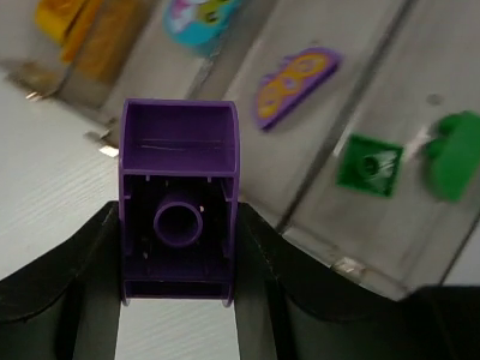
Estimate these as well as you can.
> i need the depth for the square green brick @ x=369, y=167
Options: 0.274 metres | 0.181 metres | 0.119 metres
0.274 metres
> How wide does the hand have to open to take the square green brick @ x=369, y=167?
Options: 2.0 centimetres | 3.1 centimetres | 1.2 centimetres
3.1 centimetres
